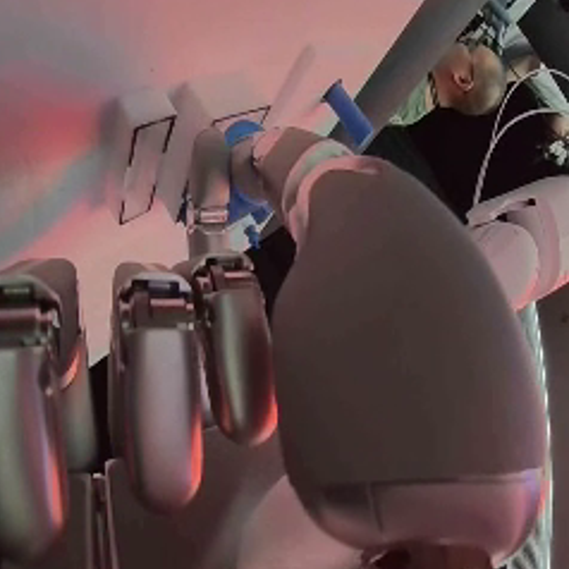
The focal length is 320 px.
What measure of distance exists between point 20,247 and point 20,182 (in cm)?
3.3

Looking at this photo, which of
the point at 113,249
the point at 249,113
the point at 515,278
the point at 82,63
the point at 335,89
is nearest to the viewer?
the point at 82,63

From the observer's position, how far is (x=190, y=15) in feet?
0.30

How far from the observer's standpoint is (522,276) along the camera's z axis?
289 mm

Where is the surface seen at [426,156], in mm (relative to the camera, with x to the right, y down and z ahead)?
(1102, -760, 2235)

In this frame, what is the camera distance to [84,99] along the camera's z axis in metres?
0.09

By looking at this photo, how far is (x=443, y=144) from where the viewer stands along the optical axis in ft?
7.22

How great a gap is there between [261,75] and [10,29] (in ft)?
0.41

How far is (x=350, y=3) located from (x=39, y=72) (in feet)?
0.55

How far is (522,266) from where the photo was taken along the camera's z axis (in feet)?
0.94

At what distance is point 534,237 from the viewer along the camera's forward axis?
0.30m

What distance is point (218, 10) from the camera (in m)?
0.10

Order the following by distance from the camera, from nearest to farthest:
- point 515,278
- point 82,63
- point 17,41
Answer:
1. point 17,41
2. point 82,63
3. point 515,278

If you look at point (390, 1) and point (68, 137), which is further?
point (390, 1)

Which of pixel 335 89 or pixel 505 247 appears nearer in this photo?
pixel 335 89

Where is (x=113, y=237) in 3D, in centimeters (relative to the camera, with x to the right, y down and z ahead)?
(-9.6, -1.9, 16.4)

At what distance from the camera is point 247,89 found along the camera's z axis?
14.0cm

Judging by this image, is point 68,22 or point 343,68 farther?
point 343,68

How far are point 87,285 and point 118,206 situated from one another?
0.248ft

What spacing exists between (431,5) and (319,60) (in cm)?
19.6

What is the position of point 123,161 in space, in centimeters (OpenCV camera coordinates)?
(-6.3, -3.8, 11.1)

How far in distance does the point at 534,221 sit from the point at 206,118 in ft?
1.21

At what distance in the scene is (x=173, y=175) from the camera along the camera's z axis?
0.13 meters
